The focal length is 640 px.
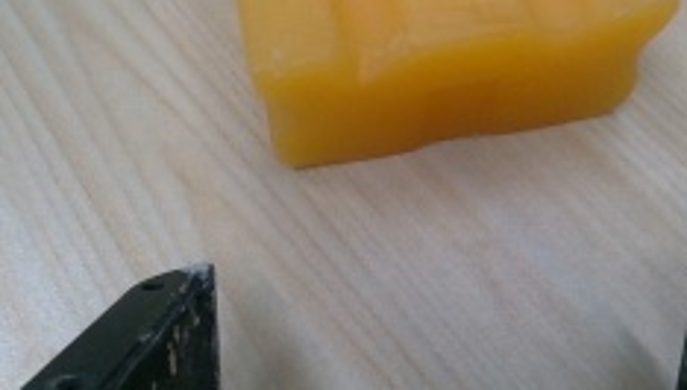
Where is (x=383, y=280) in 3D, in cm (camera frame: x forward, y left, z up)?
(11.8, -0.8, -1.6)

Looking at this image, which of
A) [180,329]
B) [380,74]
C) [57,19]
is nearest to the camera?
[180,329]

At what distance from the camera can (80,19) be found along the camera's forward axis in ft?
0.49

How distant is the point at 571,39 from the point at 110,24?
100 mm

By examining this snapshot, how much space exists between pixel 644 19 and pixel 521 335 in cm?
5.8

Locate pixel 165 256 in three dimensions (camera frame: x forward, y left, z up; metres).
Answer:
(0.123, 0.034, -0.012)

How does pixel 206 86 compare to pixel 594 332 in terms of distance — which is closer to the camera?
pixel 594 332

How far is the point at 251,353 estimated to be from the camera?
0.371 feet

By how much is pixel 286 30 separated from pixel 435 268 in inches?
1.95

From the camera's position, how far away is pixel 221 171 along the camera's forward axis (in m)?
0.13

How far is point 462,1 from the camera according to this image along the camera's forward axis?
107 mm

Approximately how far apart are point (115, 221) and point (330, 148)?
4.4cm

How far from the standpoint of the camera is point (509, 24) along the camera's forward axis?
10.5cm

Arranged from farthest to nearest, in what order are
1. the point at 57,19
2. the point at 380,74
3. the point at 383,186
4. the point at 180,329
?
the point at 57,19 > the point at 383,186 > the point at 380,74 > the point at 180,329

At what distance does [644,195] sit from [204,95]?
0.304 ft

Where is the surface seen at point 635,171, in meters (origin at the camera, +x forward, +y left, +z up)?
(0.125, -0.059, 0.005)

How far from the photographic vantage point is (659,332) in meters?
0.11

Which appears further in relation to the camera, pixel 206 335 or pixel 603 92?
pixel 603 92

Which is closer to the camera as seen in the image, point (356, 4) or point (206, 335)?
point (206, 335)

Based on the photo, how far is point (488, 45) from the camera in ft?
0.34

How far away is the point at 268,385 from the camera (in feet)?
0.36

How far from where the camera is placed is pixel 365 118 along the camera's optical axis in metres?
0.12
